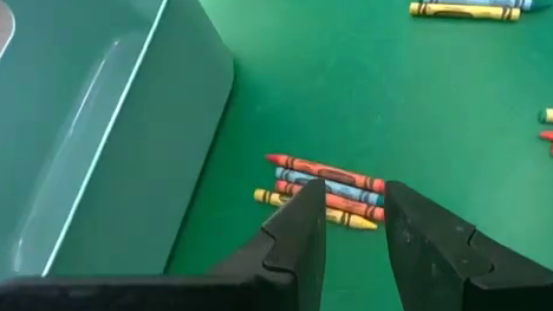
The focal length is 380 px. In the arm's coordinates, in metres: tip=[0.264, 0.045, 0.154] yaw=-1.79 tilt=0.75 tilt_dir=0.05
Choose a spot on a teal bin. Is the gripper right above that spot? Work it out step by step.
Teal bin: at (72, 161)
Where the gripper would land: (395, 242)
Gap right in the picture ≈ -0.279 m
Gap up in the picture ≈ 0.075 m
Picture right, in the arm's axes = (cos(yaw), sin(yaw)) = (cos(-1.79), sin(-1.79)) = (-0.217, -0.976)
Picture up, in the arm's axes = (-sin(yaw), cos(yaw)) = (0.976, -0.217)
Move = gap right × picture right + gap up × picture up = -0.279 × (-0.217, -0.976) + 0.075 × (0.976, -0.217) = (0.134, 0.256) m
Target = tip + move = (0.264, 0.045) + (0.134, 0.256) = (0.398, 0.301) m
Length of the move = √(0.134² + 0.256²) = 0.289 m
Lined up (within 0.02 m)? 0.289 ≥ 0.02, so no
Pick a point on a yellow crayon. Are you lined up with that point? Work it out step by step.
Yellow crayon: at (440, 10)
Where the gripper would land: (395, 242)
Gap right in the picture ≈ 0.046 m
Gap up in the picture ≈ 0.169 m
Picture right, in the arm's axes = (cos(yaw), sin(yaw)) = (cos(-1.79), sin(-1.79)) = (-0.217, -0.976)
Picture up, in the arm's axes = (-sin(yaw), cos(yaw)) = (0.976, -0.217)
Move = gap right × picture right + gap up × picture up = 0.046 × (-0.217, -0.976) + 0.169 × (0.976, -0.217) = (0.155, -0.082) m
Target = tip + move = (0.264, 0.045) + (0.155, -0.082) = (0.419, -0.037) m
Length of the move = √(0.155² + (-0.082)²) = 0.175 m
Lined up (within 0.02 m)? 0.175 ≥ 0.02, so no
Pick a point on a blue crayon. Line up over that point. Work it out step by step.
Blue crayon: at (292, 175)
Where the gripper would land: (395, 242)
Gap right in the picture ≈ -0.071 m
Gap up in the picture ≈ 0.049 m
Picture right, in the arm's axes = (cos(yaw), sin(yaw)) = (cos(-1.79), sin(-1.79)) = (-0.217, -0.976)
Picture up, in the arm's axes = (-sin(yaw), cos(yaw)) = (0.976, -0.217)
Move = gap right × picture right + gap up × picture up = -0.071 × (-0.217, -0.976) + 0.049 × (0.976, -0.217) = (0.063, 0.059) m
Target = tip + move = (0.264, 0.045) + (0.063, 0.059) = (0.327, 0.104) m
Length of the move = √(0.063² + 0.059²) = 0.086 m
Already lined up (within 0.02 m)? 0.086 ≥ 0.02, so no
